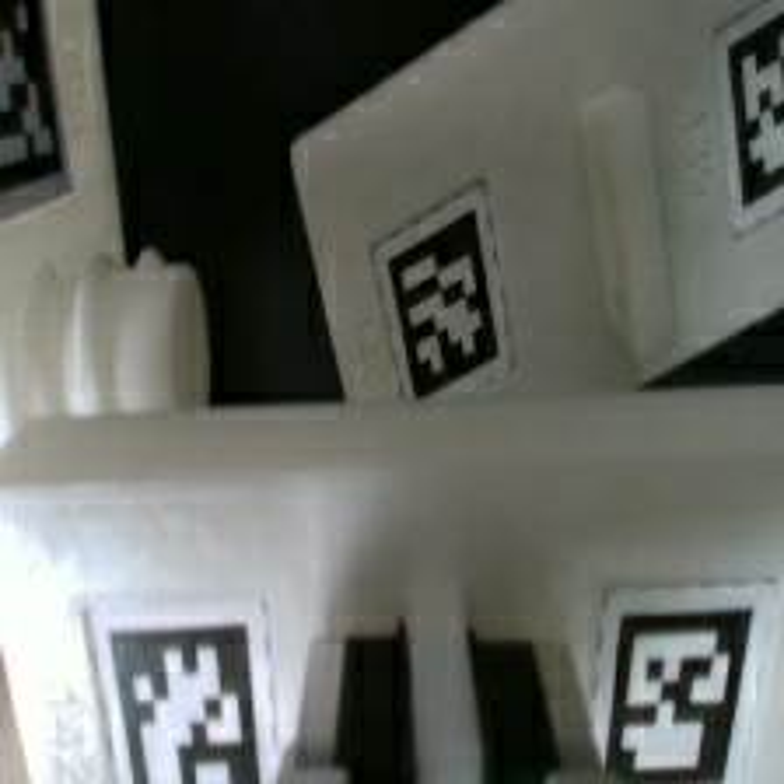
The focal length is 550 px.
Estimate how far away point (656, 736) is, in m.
0.08
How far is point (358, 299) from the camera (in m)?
0.12
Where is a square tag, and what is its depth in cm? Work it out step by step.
Pixel: (439, 278)
Edges: (386, 306), (499, 285)
Span in the image = sqrt((499 - 386)**2 + (306 - 285)**2) = 115 px
Physical span ~ 2.5 cm
Distance = focal length * physical span / span in the image = 550 * 2.5 / 115 = 12.0 cm
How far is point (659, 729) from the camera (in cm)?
8.1
